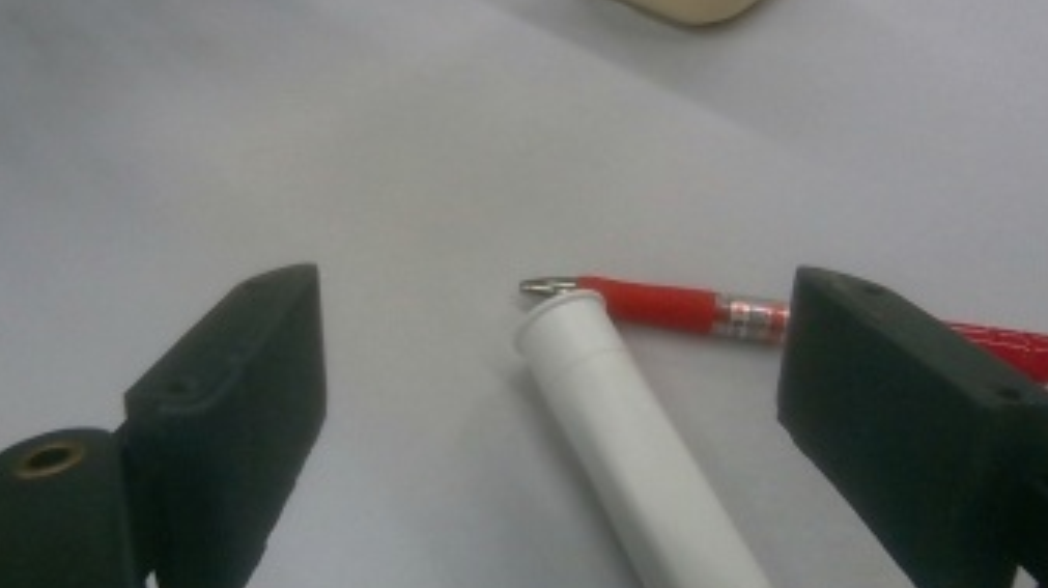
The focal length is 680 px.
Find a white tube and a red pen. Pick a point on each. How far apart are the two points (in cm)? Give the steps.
White tube: pixel (704, 580), depth ≈ 13.5 cm
Red pen: pixel (698, 312), depth ≈ 18.5 cm
Gap across the image ≈ 5.2 cm
Depth gap = 18.5 - 13.5 = 5.0 cm
Total distance = √(gap across the image² + depth gap²) = √(5.2² + 5.0²) = 7.2 cm
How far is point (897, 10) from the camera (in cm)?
28.4
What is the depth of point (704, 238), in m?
0.213
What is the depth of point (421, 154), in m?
0.246
